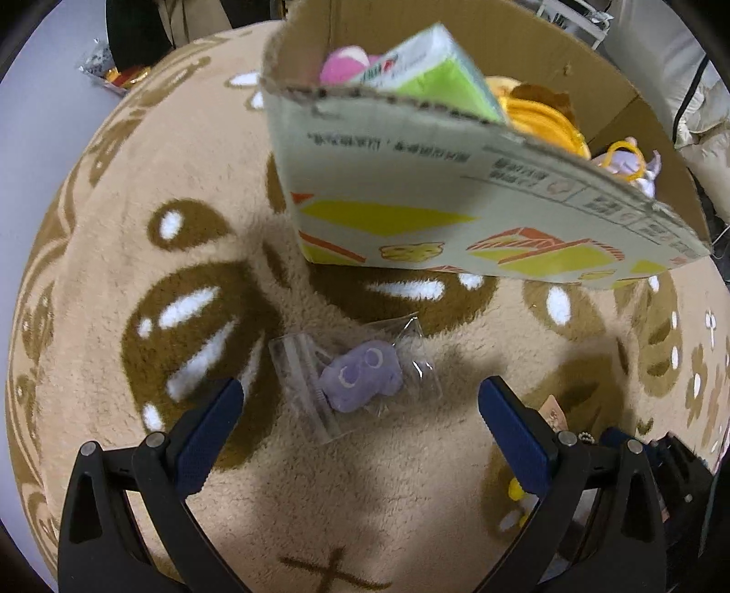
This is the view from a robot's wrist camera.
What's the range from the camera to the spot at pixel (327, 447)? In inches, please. 5.2 inches
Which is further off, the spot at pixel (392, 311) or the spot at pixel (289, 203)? the spot at pixel (392, 311)
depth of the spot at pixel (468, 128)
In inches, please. 1.8 inches
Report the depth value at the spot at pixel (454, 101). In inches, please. 2.4 inches
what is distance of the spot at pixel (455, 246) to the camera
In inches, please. 4.4 inches
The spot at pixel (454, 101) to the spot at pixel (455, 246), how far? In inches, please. 2.4 inches
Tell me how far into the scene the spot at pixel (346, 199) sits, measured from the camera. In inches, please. 3.1 inches
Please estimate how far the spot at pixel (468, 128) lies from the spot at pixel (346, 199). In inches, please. 1.7 inches
